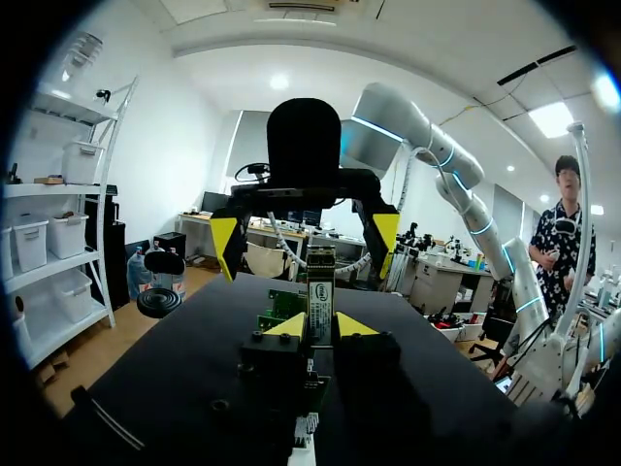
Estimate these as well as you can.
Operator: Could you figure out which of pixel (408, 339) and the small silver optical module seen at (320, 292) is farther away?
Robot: Pixel (408, 339).
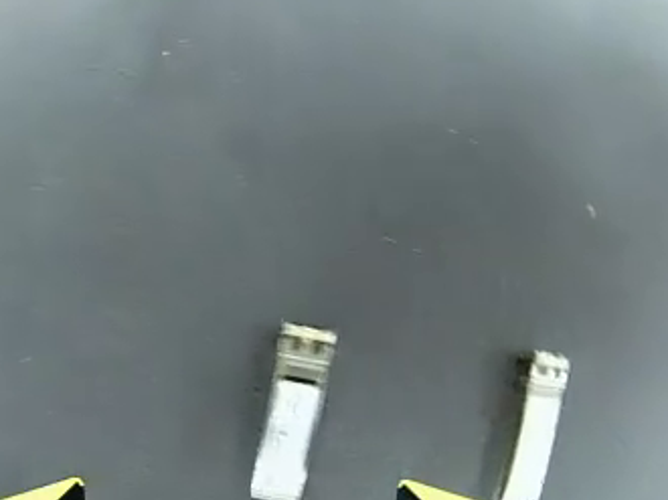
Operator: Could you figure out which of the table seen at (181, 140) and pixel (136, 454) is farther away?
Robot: The table seen at (181, 140).
